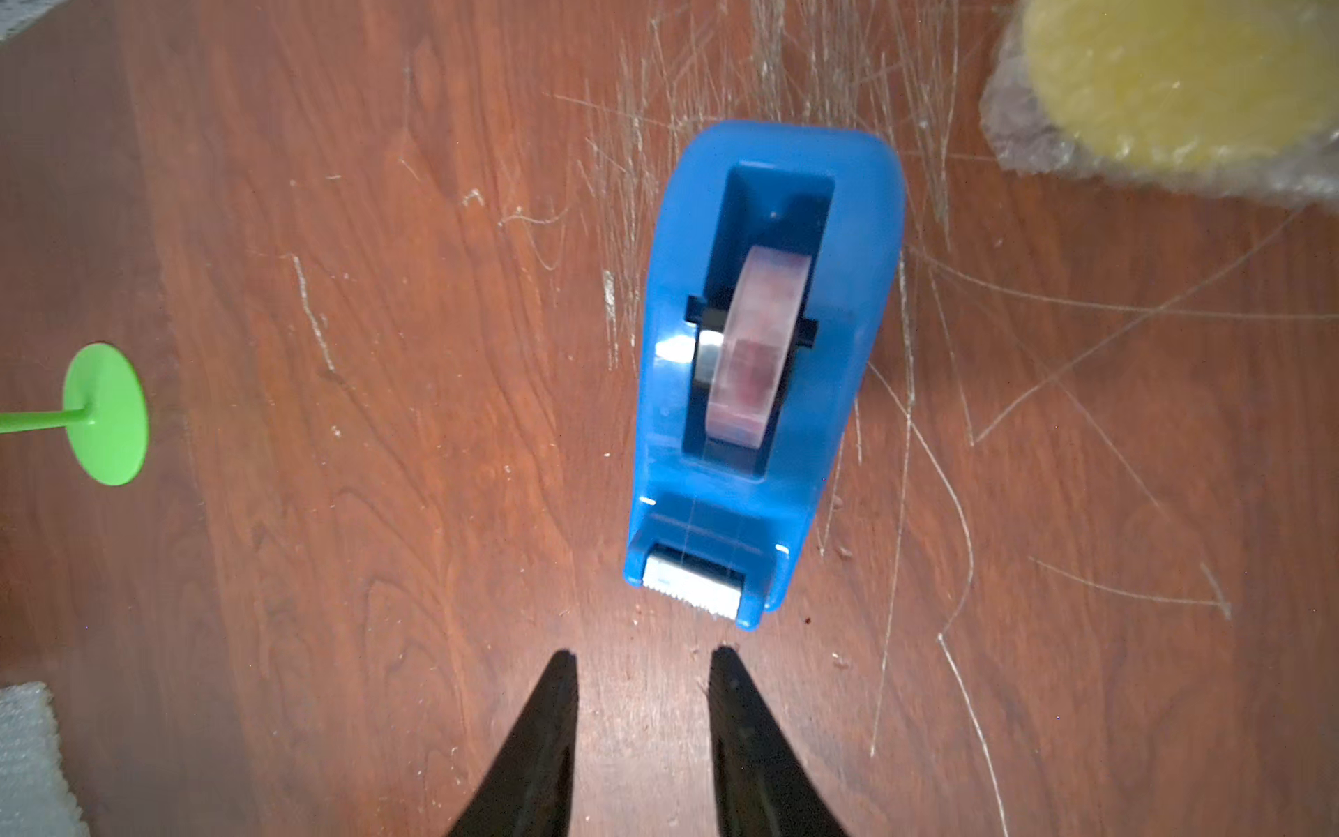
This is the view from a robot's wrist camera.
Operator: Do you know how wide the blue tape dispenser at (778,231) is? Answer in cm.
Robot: 5.1
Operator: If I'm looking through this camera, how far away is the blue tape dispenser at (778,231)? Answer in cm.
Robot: 11.1
